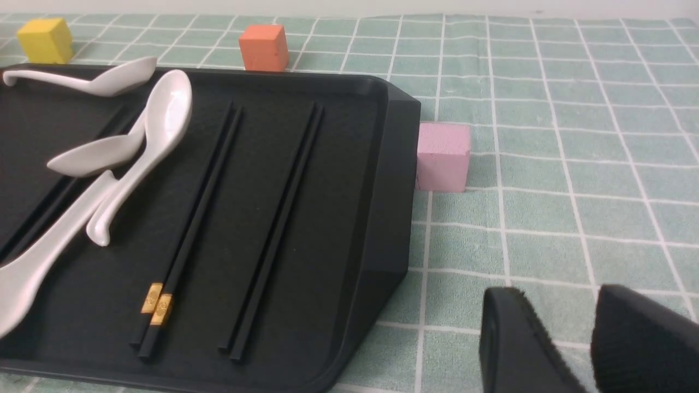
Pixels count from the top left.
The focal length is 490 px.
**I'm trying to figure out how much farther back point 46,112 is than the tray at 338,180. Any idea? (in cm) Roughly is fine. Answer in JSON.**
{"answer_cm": 10}

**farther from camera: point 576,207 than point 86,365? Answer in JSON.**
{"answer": true}

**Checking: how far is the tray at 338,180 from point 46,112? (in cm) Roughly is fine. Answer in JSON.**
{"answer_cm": 32}

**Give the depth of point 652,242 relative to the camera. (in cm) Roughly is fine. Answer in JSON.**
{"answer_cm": 34}

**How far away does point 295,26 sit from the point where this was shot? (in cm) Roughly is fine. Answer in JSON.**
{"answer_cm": 64}

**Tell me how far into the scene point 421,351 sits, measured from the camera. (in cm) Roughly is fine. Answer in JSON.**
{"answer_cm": 28}

